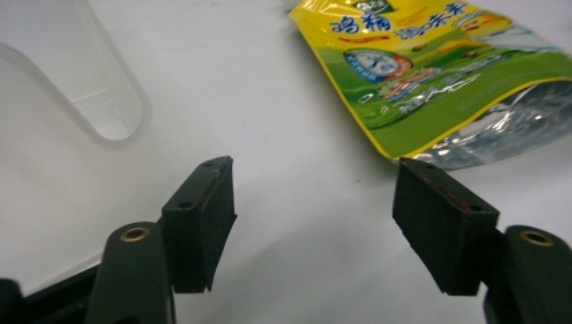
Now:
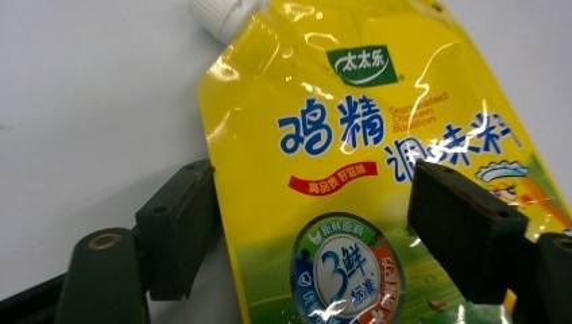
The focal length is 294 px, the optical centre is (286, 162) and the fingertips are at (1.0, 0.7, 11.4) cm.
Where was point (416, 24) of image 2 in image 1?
out of view
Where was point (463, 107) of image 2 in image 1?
[438, 6]
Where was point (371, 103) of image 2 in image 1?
[381, 17]
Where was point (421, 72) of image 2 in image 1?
[410, 5]
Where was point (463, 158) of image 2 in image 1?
[442, 23]
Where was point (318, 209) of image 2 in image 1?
[356, 46]
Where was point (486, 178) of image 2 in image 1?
[458, 25]
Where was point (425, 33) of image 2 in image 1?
out of view
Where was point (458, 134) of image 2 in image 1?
[437, 16]
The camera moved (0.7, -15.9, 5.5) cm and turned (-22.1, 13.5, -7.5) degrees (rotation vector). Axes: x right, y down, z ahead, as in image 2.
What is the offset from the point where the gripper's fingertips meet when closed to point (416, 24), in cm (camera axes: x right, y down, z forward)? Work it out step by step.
In image 1: out of view, so can't triangulate
Depth ≈ 14.8 cm
Right of the camera = (x − centre x) × depth / focal length = (416 − 286) × 14.8 / 294 = 6.5 cm
Down from the camera = (y − centre y) × depth / focal length = (24 − 162) × 14.8 / 294 = -6.9 cm
Offset = (right, down, depth) − fingertips = (6.5, -6.9, 14.8) − (1.0, 0.7, 11.4) = (5.5, -7.6, 3.4) cm
Between the fingers? no
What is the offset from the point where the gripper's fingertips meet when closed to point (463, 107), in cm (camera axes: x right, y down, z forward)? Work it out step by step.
In image 1: (438, 6)
Lens distortion: small
Without the rotation = (438, 6) rotated by (22.1, -13.5, 7.5) degrees = (421, -129)
Shift in y = -129 − 107 = -236 px
Pixels from centre = -129 − 162 = -291 px
Depth = (focal length × move down − pixels from centre × move ahead) / shift = (294 × (-15.9) − (-291) × 5.5) / (-236) = (-4674.6 − (-1600.5)) / (-236) = -3074.1 / (-236) = 13.0 cm
Right of the camera = (x − centre x) × depth / focal length = (463 − 286) × 13.0 / 294 = 7.8 cm
Down from the camera = (y − centre y) × depth / focal length = (107 − 162) × 13.0 / 294 = -2.4 cm
Offset = (right, down, depth) − fingertips = (7.8, -2.4, 13.0) − (1.0, 0.7, 11.4) = (6.8, -3.1, 1.6) cm
Between the fingers? no
